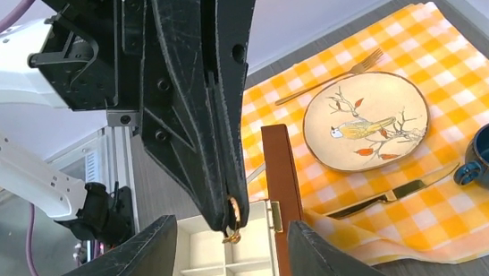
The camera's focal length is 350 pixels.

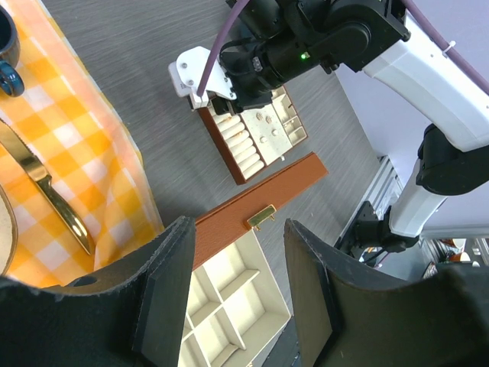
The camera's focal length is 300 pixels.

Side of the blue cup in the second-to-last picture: right.
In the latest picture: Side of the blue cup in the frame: left.
